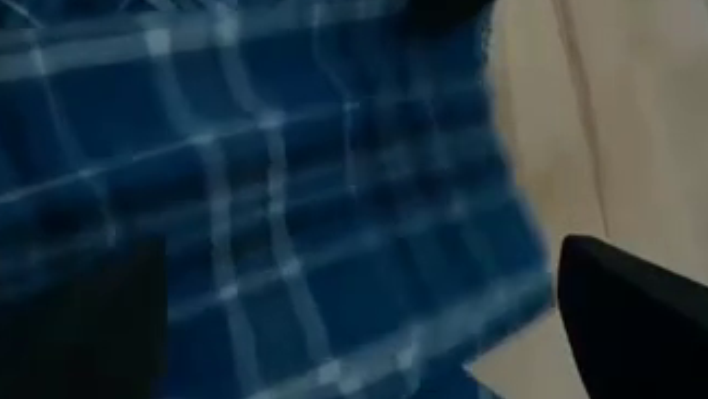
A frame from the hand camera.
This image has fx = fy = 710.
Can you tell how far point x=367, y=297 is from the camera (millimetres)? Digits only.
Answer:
208
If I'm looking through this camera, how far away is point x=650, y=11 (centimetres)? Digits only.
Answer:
46.7
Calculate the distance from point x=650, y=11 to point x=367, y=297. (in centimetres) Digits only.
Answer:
35.7
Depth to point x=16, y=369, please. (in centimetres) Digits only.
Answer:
6.5
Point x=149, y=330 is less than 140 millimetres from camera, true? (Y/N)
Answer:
Y
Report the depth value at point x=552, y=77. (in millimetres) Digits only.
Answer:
390
